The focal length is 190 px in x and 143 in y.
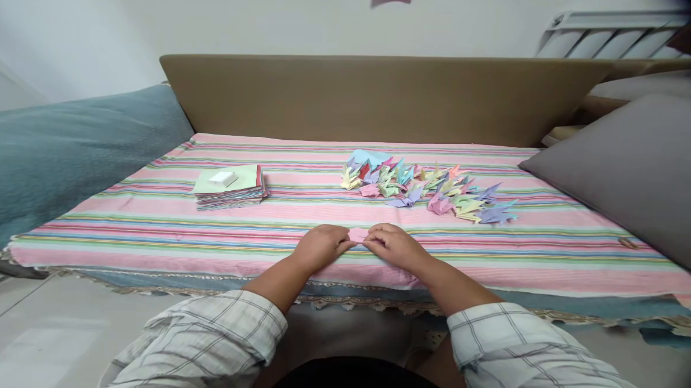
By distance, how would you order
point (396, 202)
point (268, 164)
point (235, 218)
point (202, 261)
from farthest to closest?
1. point (268, 164)
2. point (396, 202)
3. point (235, 218)
4. point (202, 261)

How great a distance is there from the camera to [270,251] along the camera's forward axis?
33.7 centimetres

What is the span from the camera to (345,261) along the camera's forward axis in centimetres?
33.8

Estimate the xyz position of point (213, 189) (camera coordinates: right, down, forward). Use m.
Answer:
(-0.293, -0.013, 0.393)

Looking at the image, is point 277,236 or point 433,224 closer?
point 277,236

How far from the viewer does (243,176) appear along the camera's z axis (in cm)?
44.8

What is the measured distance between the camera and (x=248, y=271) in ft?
1.115

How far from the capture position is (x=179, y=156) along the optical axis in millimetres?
647

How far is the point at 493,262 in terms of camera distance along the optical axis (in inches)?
13.80

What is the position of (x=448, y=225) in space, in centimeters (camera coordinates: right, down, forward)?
(22.5, 9.2, 42.1)

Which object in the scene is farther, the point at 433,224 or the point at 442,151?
the point at 442,151

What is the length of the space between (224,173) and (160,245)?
23.3 cm

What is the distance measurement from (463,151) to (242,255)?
0.855 m

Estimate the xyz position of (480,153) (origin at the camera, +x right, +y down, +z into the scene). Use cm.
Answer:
(51.2, -20.3, 75.0)

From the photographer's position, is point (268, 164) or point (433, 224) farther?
point (268, 164)

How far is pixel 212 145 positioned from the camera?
71.6cm

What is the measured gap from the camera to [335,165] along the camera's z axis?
0.622 metres

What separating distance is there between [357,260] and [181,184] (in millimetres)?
529

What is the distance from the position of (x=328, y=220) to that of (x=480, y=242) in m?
0.310

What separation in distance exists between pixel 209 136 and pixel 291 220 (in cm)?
71.2

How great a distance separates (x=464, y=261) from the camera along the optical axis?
352 mm

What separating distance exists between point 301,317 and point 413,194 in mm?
627

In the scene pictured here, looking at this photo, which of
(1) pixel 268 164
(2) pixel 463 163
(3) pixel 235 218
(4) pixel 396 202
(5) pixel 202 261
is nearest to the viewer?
(5) pixel 202 261
